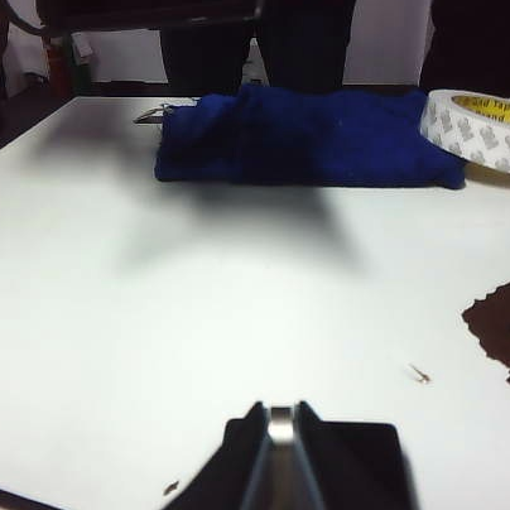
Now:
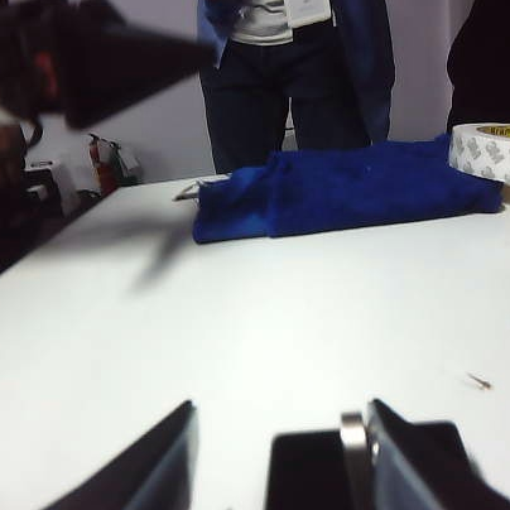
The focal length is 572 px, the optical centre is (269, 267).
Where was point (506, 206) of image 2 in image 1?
[467, 183]
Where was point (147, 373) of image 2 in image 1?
[99, 325]
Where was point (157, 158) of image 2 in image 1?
[114, 47]
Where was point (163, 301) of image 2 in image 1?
[119, 243]
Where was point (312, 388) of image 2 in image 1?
[263, 362]
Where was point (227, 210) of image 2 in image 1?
[191, 145]
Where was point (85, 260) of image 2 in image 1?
[36, 181]
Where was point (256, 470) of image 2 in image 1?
[203, 444]
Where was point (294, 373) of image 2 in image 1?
[247, 343]
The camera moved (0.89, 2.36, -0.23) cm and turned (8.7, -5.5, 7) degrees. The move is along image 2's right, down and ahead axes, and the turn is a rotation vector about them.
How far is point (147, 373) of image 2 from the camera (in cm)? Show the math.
Match in image 1: (99, 325)
Lens distortion: small
With the camera's turn undone = (99, 325) rotated by (-8.7, 5.5, -7) degrees = (167, 430)
Disparity in y = 430 − 373 = 57 px
Pixels from centre = 430 − 267 = 163 px
Depth = (focal length × move down − pixels from centre × move ahead) ÷ disparity = (572 × 2.36 − 163 × (-0.23)) ÷ 57 = (1349.92 − (-37.49)) ÷ 57 = 1387.41 ÷ 57 = 24.3 cm
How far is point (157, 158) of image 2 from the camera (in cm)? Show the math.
Match in image 1: (114, 47)
Lens distortion: small
With the camera's turn undone = (114, 47) rotated by (-8.7, 5.5, -7) degrees = (158, 161)
Disparity in y = 161 − 158 = 3 px, too small to triangulate
Estimated depth ≈ 285.5 cm
